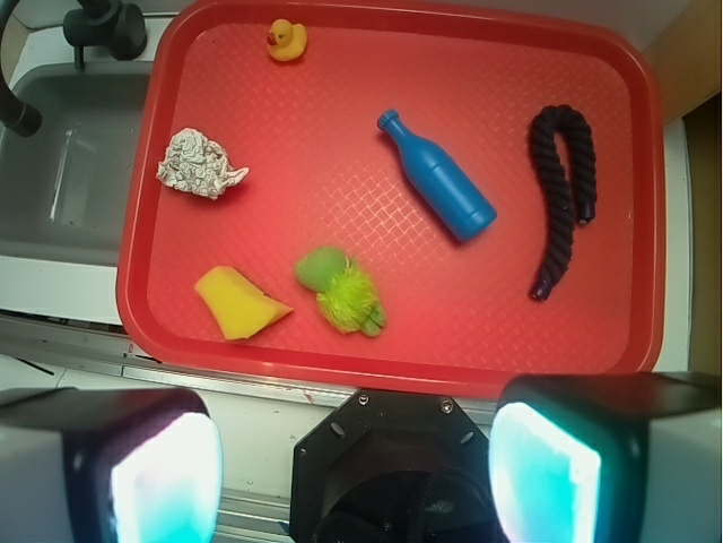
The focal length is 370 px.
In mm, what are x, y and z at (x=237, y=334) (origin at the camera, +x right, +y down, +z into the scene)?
(-76, 41, 267)

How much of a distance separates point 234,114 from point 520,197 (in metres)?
0.24

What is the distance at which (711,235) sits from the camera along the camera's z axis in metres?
0.27

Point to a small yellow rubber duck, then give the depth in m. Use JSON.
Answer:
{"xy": [286, 40], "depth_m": 0.291}

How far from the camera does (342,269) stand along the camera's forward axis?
259 mm

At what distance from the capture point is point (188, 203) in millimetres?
300

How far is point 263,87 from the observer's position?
1.004ft

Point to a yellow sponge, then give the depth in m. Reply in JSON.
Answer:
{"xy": [240, 303], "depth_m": 0.264}

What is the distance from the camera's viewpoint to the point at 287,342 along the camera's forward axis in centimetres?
28.7

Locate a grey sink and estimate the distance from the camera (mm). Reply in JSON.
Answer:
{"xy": [67, 192], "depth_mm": 321}

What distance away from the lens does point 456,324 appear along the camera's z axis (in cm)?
28.3

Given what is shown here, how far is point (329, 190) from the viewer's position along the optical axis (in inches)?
11.64

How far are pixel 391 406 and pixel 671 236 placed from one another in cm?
26.8

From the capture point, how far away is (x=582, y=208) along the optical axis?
0.912 ft

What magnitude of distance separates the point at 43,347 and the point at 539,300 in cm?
41.1

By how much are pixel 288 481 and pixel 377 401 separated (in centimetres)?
9.6

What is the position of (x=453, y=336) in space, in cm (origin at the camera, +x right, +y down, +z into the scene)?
(8.4, 4.5, 28.2)

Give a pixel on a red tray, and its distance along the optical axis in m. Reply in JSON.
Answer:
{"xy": [632, 170], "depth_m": 0.286}

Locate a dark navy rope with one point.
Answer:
(560,192)

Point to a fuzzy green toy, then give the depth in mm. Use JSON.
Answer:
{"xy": [339, 290], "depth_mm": 256}
